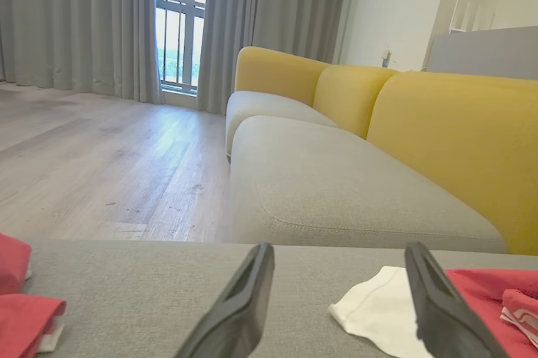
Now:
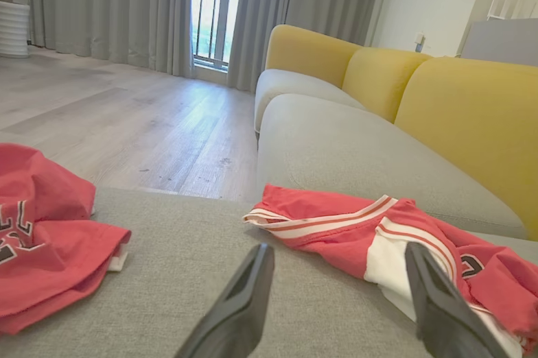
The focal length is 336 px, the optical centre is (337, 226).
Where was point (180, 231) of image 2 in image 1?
[128, 290]
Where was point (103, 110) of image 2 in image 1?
[67, 143]
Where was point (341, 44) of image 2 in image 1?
[309, 63]
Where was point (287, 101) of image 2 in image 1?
[256, 124]
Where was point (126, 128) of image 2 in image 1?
[91, 160]
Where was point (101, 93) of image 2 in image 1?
[65, 125]
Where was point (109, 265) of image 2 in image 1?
[38, 347]
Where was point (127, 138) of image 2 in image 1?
[92, 170]
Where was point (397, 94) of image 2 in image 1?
[367, 110]
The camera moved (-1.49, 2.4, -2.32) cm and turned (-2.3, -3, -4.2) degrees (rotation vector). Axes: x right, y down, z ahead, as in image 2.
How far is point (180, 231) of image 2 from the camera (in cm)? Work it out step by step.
Same point in image 1: (128, 290)
Lens distortion: small
Corrected for the turn = (128, 290) rotated by (2.3, 3, 4.2) degrees = (149, 260)
Shift in x = 149 − 180 = -31 px
Pixels from centre = 149 − 337 = -188 px
Depth = (focal length × move right − pixels from centre × move ahead) ÷ shift = (336 × (-1.49) − (-188) × (-2.32)) ÷ (-31) = (-500.64 − 436.16) ÷ (-31) = -936.8 ÷ (-31) = 30.2 cm
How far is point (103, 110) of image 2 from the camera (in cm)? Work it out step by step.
Same point in image 1: (67, 143)
Lens distortion: too large to triangulate
Estimated depth ≈ 174.1 cm
